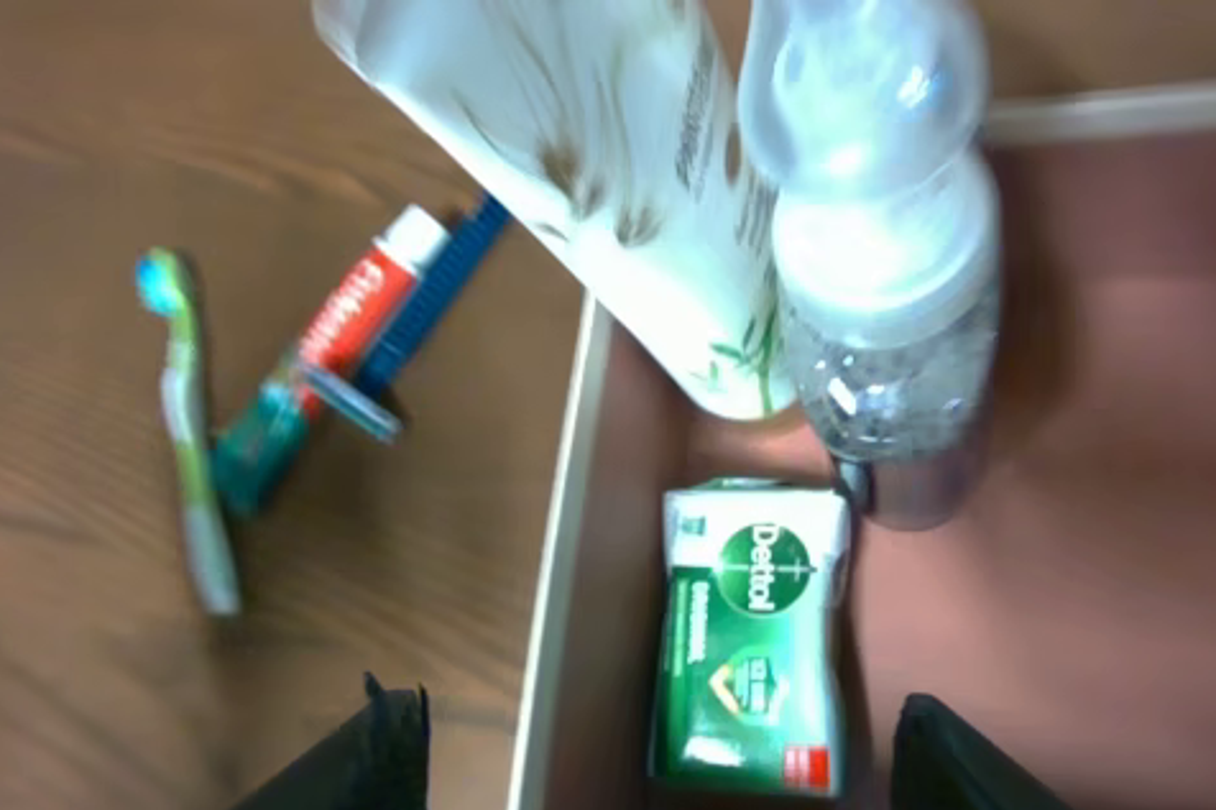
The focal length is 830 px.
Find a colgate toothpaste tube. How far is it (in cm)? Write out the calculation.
Location: (254, 450)
Edges: (223, 497), (422, 212)
Size in pixels = √((422 − 223)² + (497 − 212)²) = 348 px
Physical size ≈ 14.6 cm
Distance from the camera = focal length × physical size / size in pixels = 830 × 14.6 / 348 = 34.8 cm
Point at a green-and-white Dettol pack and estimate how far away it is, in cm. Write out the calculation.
Location: (749, 706)
Edges: (745, 790), (762, 481)
Size in pixels = √((762 − 745)² + (790 − 481)²) = 309 px
Physical size ≈ 8.8 cm
Distance from the camera = focal length × physical size / size in pixels = 830 × 8.8 / 309 = 23.6 cm
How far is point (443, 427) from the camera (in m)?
0.331
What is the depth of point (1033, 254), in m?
0.253
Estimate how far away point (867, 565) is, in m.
0.263
